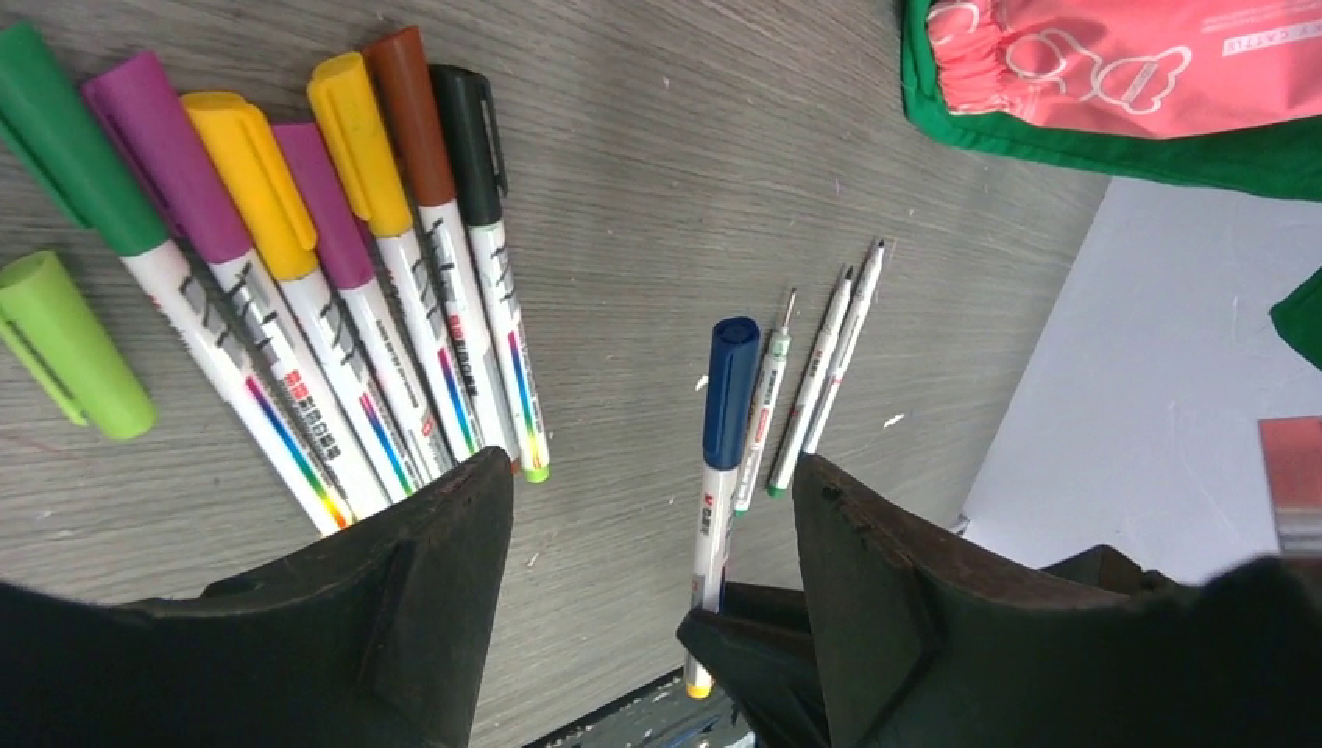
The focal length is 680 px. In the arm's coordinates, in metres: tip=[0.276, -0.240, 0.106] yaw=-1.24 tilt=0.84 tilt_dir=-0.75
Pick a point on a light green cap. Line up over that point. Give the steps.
Light green cap: pixel (52, 334)
Going straight down, the gripper lands at: (461, 343)
Offset right in the image ≈ -0.086 m
Offset up in the image ≈ 0.033 m
Image right, in the arm's axes = (cos(yaw), sin(yaw)) = (cos(-1.24), sin(-1.24)) = (0.325, -0.946)
Image up, in the arm's axes = (-sin(yaw), cos(yaw)) = (0.946, 0.325)
Move = offset right · image right + offset up · image up = -0.086 · (0.325, -0.946) + 0.033 · (0.946, 0.325) = (0.003, 0.092) m
New position = tip + move = (0.276, -0.240) + (0.003, 0.092) = (0.279, -0.148) m
Length of the move = √(0.003² + 0.092²) = 0.092 m
Lined up before moving (within 0.02 m)? 0.092 ≥ 0.02, so no
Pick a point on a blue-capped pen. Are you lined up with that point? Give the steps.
Blue-capped pen: pixel (736, 335)
Going straight down, the gripper lands at: (461, 343)
Offset right in the image ≈ 0.032 m
Offset up in the image ≈ 0.019 m
Image right, in the arm's axes = (cos(yaw), sin(yaw)) = (cos(-1.24), sin(-1.24)) = (0.325, -0.946)
Image up, in the arm's axes = (-sin(yaw), cos(yaw)) = (0.946, 0.325)
Move = offset right · image right + offset up · image up = 0.032 · (0.325, -0.946) + 0.019 · (0.946, 0.325) = (0.028, -0.024) m
New position = tip + move = (0.276, -0.240) + (0.028, -0.024) = (0.304, -0.264) m
Length of the move = √(0.028² + (-0.024)²) = 0.037 m
Lined up (within 0.02 m)? 0.037 ≥ 0.02, so no
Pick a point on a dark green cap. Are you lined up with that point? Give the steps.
Dark green cap: pixel (56, 141)
Going straight down, the gripper lands at: (461, 343)
Offset right in the image ≈ -0.073 m
Offset up in the image ≈ 0.067 m
Image right, in the arm's axes = (cos(yaw), sin(yaw)) = (cos(-1.24), sin(-1.24)) = (0.325, -0.946)
Image up, in the arm's axes = (-sin(yaw), cos(yaw)) = (0.946, 0.325)
Move = offset right · image right + offset up · image up = -0.073 · (0.325, -0.946) + 0.067 · (0.946, 0.325) = (0.040, 0.091) m
New position = tip + move = (0.276, -0.240) + (0.040, 0.091) = (0.316, -0.149) m
Length of the move = √(0.040² + 0.091²) = 0.099 m
Lined up (within 0.02 m)? 0.099 ≥ 0.02, so no
